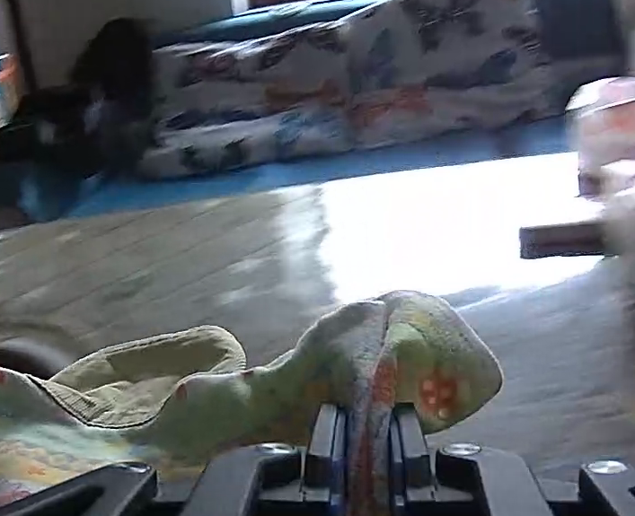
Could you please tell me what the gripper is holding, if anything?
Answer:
A light, colorful patterned cloth item
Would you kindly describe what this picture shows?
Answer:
A black gripper holds a pale green and yellow patterned cloth item above a shiny greyish surface, with a blue seat covered in patterned fabric in the background.
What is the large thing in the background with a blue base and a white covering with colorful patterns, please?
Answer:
It appears to be a sofa or a similar padded seat.
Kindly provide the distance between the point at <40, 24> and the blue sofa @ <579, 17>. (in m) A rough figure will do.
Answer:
1.8
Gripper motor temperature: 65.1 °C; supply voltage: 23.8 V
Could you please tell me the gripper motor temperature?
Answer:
The gripper motor temperature is 65.1 °C.
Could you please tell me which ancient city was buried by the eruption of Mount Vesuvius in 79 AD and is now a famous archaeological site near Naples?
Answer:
Pompeii
